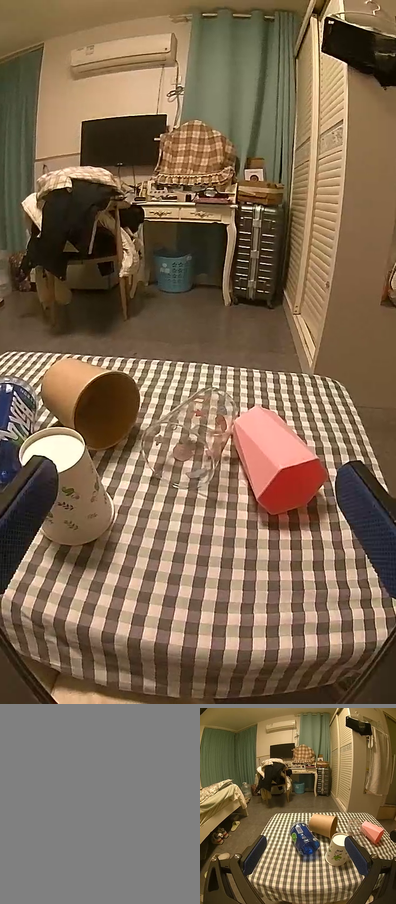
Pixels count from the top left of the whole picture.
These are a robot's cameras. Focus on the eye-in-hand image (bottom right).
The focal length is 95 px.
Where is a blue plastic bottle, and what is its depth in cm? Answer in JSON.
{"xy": [303, 839], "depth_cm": 25.5}
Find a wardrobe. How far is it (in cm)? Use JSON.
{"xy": [347, 765], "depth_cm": 128.2}
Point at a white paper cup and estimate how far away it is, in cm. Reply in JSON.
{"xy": [337, 850], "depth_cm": 21.1}
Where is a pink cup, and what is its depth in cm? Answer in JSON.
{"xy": [372, 831], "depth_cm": 28.5}
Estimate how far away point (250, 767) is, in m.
2.56
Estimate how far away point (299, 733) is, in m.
2.02
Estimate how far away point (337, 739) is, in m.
1.48
